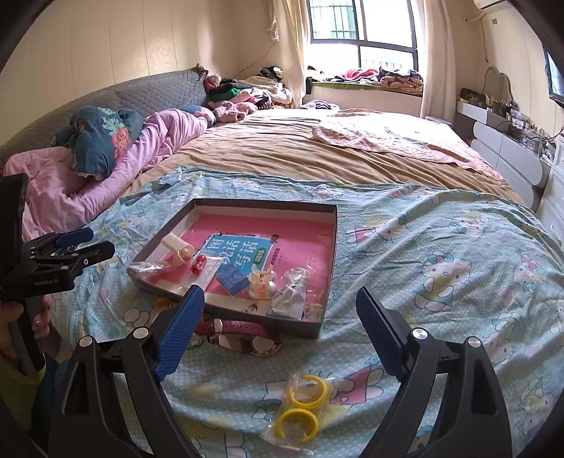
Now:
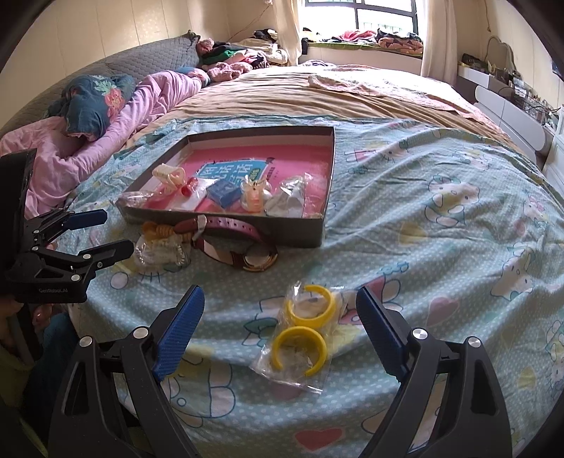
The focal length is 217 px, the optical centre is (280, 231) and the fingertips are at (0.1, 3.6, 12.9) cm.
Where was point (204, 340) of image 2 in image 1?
[220, 412]
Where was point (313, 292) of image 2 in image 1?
[310, 380]
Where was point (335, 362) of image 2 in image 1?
[324, 432]
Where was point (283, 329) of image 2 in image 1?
[285, 410]
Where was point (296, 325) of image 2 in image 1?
[295, 407]
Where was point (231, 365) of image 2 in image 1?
[243, 433]
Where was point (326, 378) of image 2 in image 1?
[317, 443]
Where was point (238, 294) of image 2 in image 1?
[247, 376]
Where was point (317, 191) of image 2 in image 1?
[318, 280]
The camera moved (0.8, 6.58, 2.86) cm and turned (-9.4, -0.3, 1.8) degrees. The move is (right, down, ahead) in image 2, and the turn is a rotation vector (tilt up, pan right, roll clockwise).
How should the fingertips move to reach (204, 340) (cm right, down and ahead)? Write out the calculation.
Same point in image 1: (220, 412)
Lens distortion: too large to triangulate
Estimated depth ≈ 15.3 cm
Right of the camera ≈ -6.1 cm
Down from the camera ≈ 8.9 cm
Offset = (right, down, depth) − fingertips = (-6.1, 8.9, 15.3) − (0.1, 3.6, 12.9) = (-6.2, 5.3, 2.4) cm
Between the fingers? no
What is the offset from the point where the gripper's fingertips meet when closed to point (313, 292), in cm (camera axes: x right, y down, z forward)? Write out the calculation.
Same point in image 1: (310, 380)
Lens distortion: too large to triangulate
Estimated depth ≈ 16.7 cm
Right of the camera ≈ 2.7 cm
Down from the camera ≈ 4.9 cm
Offset = (right, down, depth) − fingertips = (2.7, 4.9, 16.7) − (0.1, 3.6, 12.9) = (2.6, 1.3, 3.8) cm
Between the fingers? no
